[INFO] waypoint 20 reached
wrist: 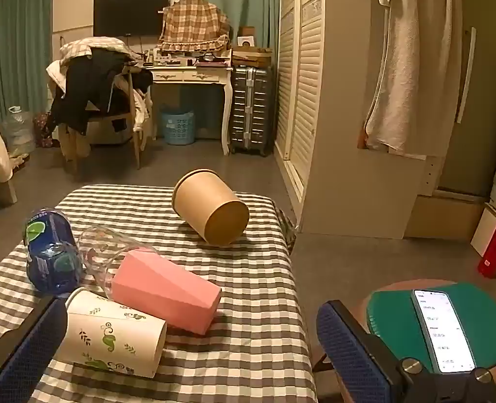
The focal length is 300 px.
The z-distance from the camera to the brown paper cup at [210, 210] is 386mm.
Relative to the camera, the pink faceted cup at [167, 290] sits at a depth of 258mm.
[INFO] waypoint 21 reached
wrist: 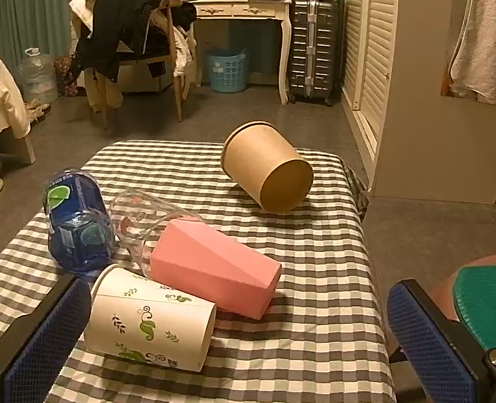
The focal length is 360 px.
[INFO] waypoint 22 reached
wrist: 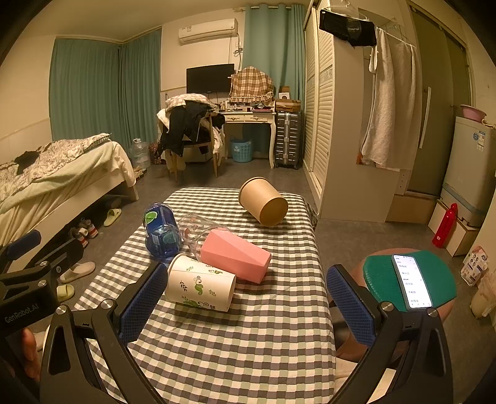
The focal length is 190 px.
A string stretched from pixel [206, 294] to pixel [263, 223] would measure 223mm.
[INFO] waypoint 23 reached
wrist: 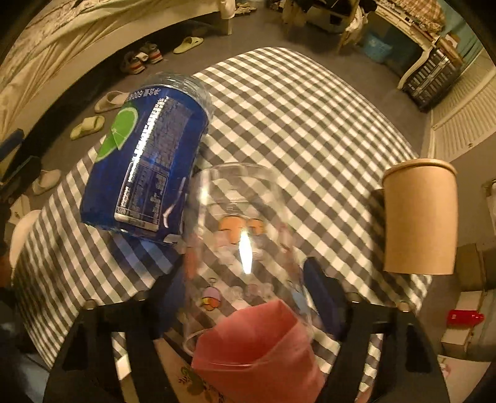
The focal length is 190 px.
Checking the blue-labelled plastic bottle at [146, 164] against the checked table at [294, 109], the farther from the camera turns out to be the checked table.
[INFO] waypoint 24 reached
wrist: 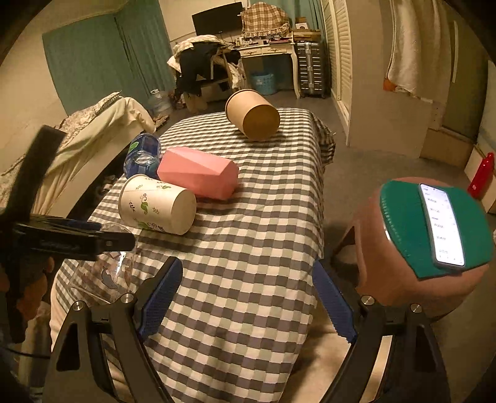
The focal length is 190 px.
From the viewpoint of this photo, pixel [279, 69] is 1972mm away.
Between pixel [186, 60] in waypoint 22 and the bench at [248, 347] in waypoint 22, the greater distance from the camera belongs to pixel [186, 60] in waypoint 22.
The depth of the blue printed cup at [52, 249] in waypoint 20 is 270mm.
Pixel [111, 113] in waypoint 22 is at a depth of 2474mm.
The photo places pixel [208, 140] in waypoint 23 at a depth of 161mm.
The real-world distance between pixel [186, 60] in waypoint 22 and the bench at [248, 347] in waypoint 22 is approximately 3325mm.
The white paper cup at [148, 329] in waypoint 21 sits 220mm from the camera.
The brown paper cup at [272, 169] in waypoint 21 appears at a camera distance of 383mm.
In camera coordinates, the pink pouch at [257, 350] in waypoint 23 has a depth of 68mm.
